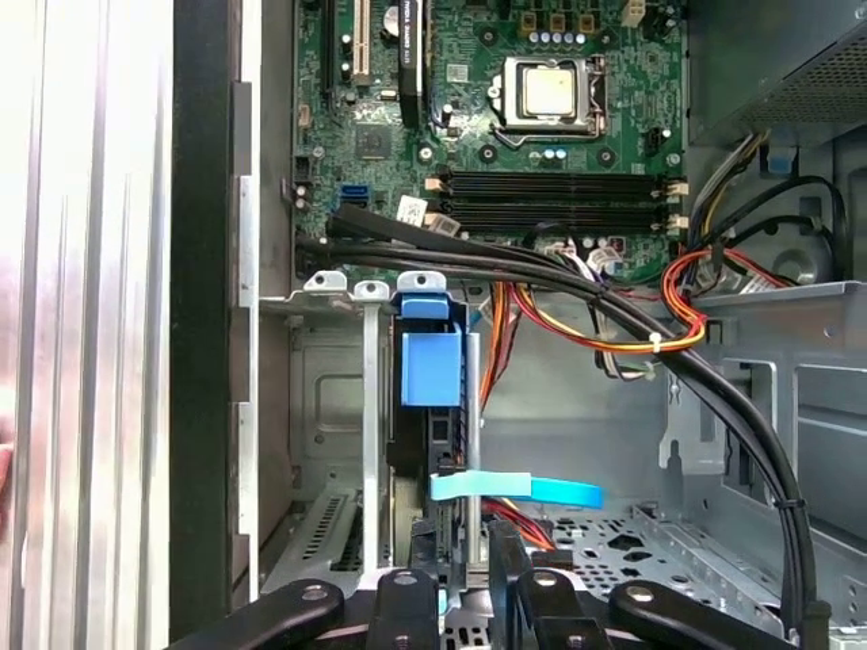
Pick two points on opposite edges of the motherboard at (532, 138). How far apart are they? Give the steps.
Actual size: about 24.5 cm
Edge pixels: (295, 136), (682, 140)
Size in pixels = sqrt((682 - 295)^2 + (140 - 136)^2) = 387 px
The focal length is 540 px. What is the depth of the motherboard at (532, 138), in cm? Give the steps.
Depth = focal length * actual size / size in pixels = 540 * 24.5 / 387 = 34.2 cm
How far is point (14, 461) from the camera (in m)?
0.337
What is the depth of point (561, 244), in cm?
31.5
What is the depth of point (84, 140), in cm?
34.2
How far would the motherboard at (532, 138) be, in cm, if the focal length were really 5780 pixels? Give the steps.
Depth = focal length * actual size / size in pixels = 5780 * 24.5 / 387 = 365.9 cm
